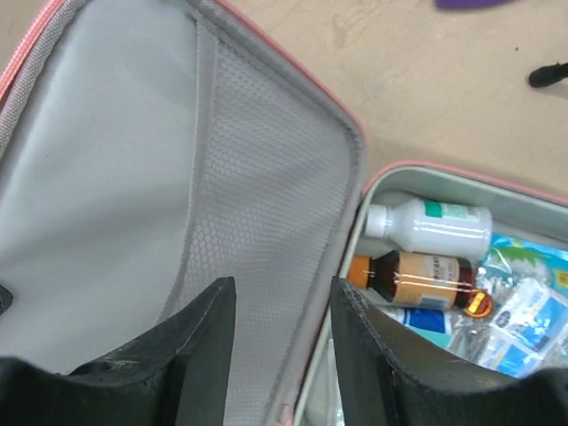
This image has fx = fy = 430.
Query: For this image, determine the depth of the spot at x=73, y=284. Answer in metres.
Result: It's about 0.177 m away.
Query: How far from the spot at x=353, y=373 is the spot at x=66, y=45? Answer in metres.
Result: approx 0.133 m
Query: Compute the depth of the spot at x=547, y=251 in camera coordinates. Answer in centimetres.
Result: That's 36.2 cm.
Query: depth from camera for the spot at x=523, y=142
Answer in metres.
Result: 0.404 m.
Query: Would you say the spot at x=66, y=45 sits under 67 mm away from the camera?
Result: no
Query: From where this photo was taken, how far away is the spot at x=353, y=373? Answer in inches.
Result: It's roughly 4.0 in from the lens.
